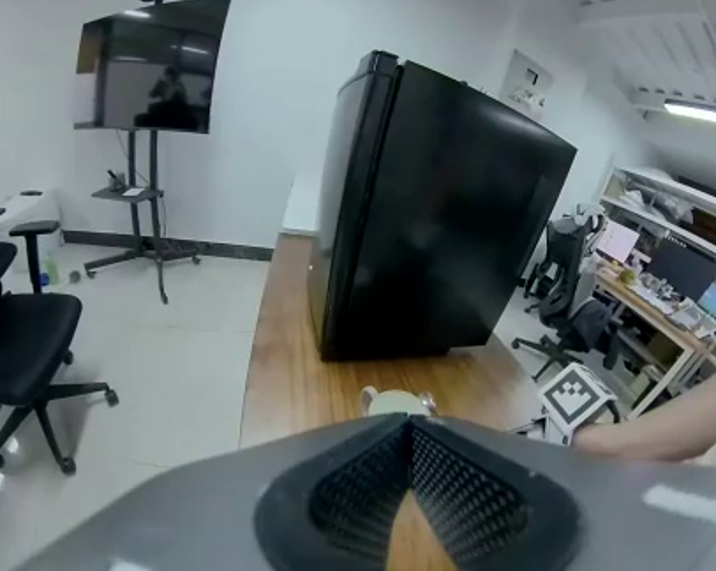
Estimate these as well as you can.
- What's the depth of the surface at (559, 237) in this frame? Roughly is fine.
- The camera is 185cm from the surface at (559, 237).
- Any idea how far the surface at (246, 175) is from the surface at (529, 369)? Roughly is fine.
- About 252cm, straight-line.
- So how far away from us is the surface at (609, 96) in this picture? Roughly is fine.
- About 172cm.
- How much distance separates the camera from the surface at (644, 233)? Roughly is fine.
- 216cm, roughly.
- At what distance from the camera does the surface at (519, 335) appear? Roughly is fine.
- Estimated at 198cm.
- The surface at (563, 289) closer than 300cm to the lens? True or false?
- true
